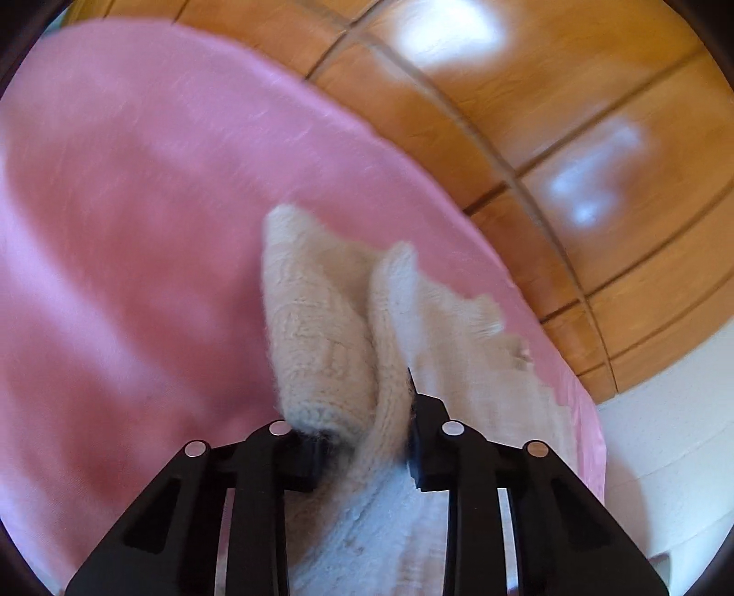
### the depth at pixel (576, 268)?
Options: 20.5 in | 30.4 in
20.5 in

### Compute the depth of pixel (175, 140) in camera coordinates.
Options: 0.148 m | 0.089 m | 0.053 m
0.148 m

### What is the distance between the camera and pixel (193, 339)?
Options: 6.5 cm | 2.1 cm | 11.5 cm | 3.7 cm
11.5 cm

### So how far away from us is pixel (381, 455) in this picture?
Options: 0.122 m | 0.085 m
0.085 m

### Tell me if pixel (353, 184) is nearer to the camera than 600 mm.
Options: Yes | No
Yes

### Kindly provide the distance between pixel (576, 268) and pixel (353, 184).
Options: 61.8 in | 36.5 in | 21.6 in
21.6 in

